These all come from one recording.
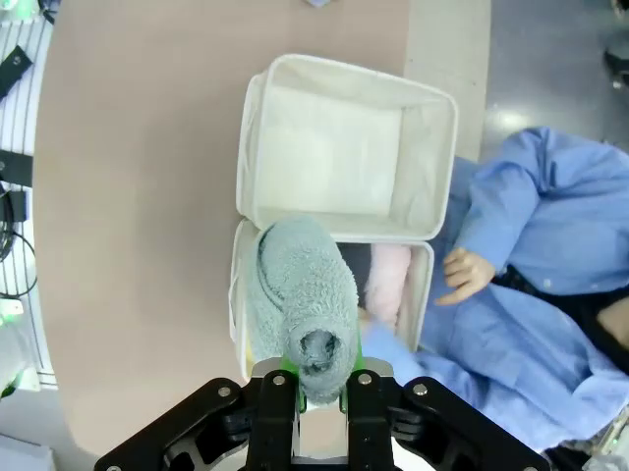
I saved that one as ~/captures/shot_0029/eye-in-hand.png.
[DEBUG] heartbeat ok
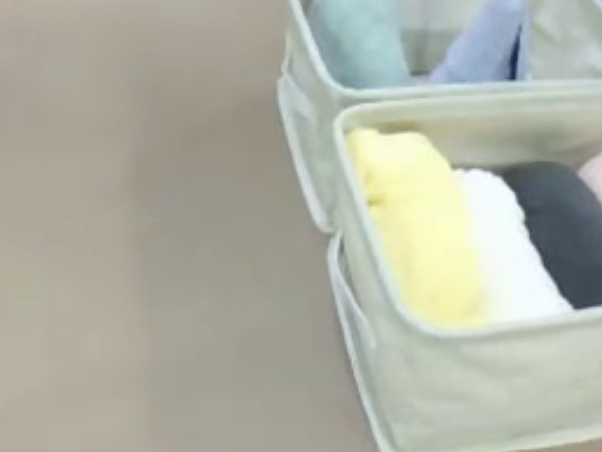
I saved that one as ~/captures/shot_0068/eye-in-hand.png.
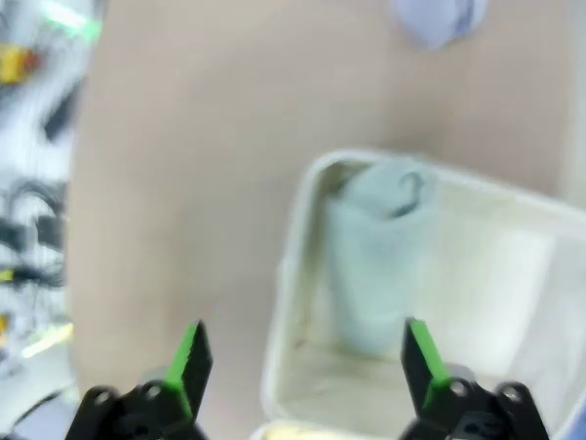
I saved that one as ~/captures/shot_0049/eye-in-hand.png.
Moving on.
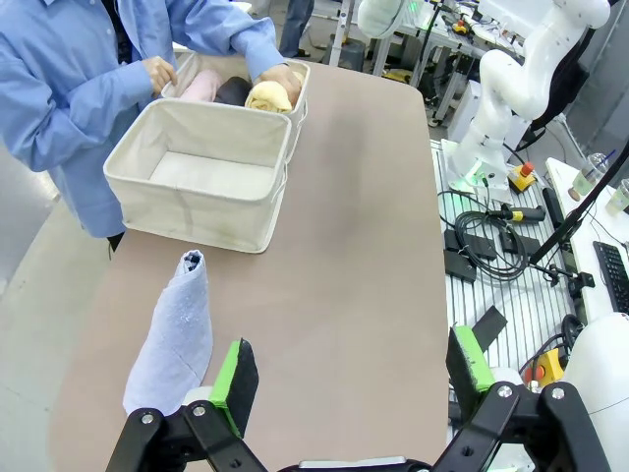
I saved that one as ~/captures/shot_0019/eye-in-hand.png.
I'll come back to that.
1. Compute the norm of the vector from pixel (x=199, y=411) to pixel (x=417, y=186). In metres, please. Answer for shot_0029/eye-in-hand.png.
It comes to 0.532 meters.
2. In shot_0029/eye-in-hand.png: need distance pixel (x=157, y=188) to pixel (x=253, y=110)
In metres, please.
Around 0.183 meters.
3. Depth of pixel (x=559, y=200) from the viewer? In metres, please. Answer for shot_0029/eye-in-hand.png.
That's 0.474 meters.
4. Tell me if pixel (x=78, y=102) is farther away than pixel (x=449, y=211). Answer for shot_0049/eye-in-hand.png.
yep
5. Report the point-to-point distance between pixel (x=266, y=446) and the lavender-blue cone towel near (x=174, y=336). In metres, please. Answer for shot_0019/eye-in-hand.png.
About 0.199 meters.
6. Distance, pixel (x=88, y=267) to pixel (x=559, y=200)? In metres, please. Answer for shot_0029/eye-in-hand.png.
My estimate is 0.755 meters.
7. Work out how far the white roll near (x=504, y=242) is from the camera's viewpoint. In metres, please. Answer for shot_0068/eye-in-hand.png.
Depth: 0.592 meters.
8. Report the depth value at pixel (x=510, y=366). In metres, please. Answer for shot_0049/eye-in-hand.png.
That's 0.334 meters.
